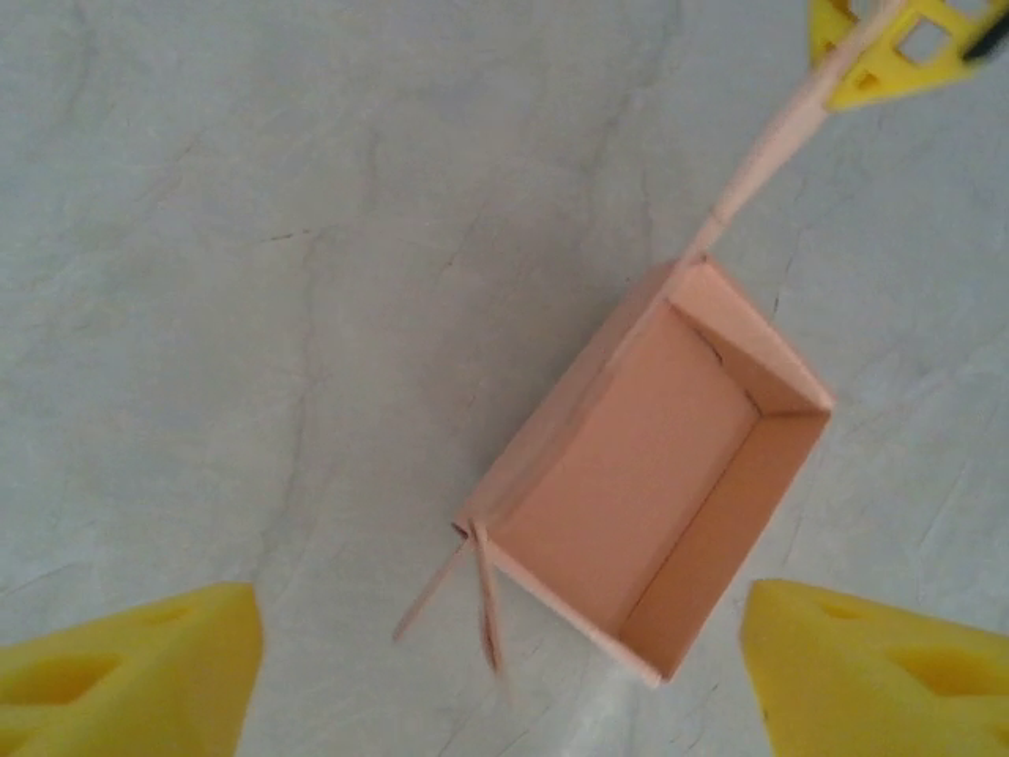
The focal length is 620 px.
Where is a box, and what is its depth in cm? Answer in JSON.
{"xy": [625, 505], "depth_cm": 29.8}
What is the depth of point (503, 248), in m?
0.305
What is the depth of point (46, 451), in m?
0.252
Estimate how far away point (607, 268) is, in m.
0.315
